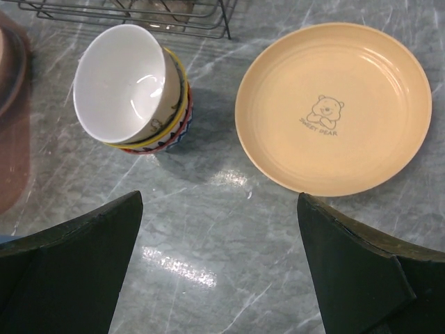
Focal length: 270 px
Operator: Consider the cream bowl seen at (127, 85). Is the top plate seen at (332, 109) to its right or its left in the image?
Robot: right
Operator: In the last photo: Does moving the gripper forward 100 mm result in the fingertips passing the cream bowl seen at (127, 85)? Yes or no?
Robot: no
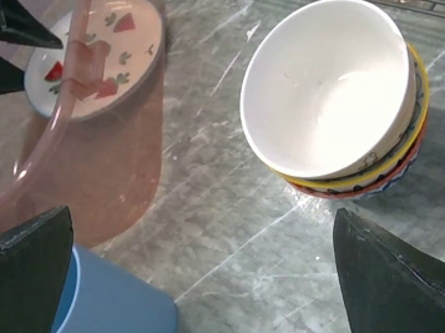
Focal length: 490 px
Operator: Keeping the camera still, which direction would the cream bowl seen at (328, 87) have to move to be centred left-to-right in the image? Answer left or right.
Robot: left
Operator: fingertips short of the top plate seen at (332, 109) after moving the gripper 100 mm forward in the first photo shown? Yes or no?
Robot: yes
